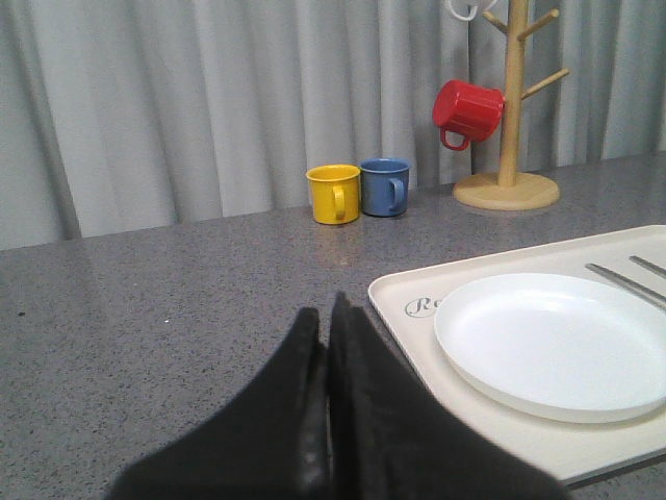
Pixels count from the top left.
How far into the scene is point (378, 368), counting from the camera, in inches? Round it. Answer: 4 in
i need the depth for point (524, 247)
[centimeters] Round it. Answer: 61 cm
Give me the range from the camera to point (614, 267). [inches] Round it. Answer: 21 in
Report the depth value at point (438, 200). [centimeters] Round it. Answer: 79 cm
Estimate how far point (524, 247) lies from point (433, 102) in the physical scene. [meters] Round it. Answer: 0.32 m
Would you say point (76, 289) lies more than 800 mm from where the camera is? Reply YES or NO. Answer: NO
